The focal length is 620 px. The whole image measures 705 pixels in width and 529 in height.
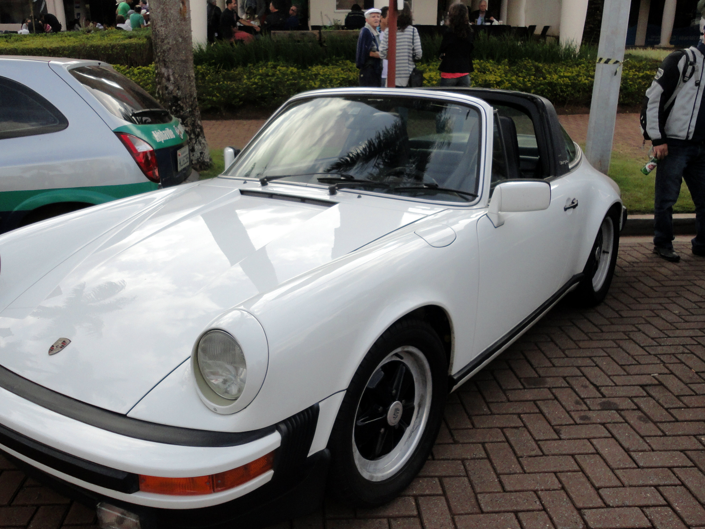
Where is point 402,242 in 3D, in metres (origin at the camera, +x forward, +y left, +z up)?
(2.44, -0.19, 0.09)

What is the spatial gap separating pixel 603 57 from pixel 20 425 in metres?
6.42

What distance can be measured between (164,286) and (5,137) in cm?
260

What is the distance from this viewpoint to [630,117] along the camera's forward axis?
37.1 feet

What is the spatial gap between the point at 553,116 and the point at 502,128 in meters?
0.87

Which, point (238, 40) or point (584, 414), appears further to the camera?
point (238, 40)

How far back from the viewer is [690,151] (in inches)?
204

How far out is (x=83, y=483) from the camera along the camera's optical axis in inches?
70.5

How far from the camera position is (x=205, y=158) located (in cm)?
739

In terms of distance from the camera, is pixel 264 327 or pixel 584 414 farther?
pixel 584 414

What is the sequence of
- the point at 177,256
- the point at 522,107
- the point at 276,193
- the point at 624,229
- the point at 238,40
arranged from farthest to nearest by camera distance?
the point at 238,40
the point at 624,229
the point at 522,107
the point at 276,193
the point at 177,256

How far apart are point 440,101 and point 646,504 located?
2.07 meters

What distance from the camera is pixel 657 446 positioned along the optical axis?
2.91 m

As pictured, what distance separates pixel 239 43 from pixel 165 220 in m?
10.4

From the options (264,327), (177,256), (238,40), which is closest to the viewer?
(264,327)

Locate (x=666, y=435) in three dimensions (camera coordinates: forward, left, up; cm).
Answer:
(300, -148, -81)

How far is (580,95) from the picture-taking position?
38.1ft

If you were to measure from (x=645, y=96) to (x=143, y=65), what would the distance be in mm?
10623

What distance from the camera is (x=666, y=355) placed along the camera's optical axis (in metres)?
3.79

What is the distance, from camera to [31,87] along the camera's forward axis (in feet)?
13.7

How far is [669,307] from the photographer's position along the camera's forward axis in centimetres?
449

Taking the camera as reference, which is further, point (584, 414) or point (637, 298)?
point (637, 298)

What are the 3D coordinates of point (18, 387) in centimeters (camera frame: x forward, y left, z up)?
(201, 110, -41)
